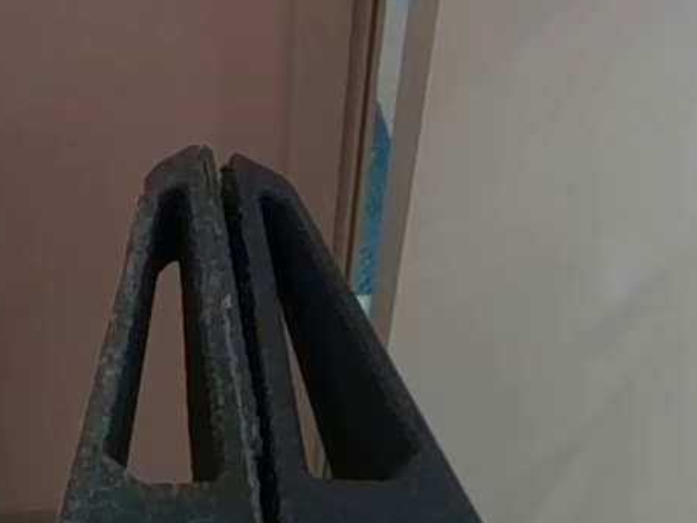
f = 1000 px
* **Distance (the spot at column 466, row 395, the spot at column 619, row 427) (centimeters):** 13.2
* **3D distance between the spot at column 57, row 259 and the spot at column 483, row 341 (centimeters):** 32.4
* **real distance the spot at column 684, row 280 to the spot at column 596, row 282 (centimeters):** 5.8
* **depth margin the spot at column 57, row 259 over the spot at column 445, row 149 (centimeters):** 17.0
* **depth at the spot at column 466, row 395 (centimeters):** 74.1
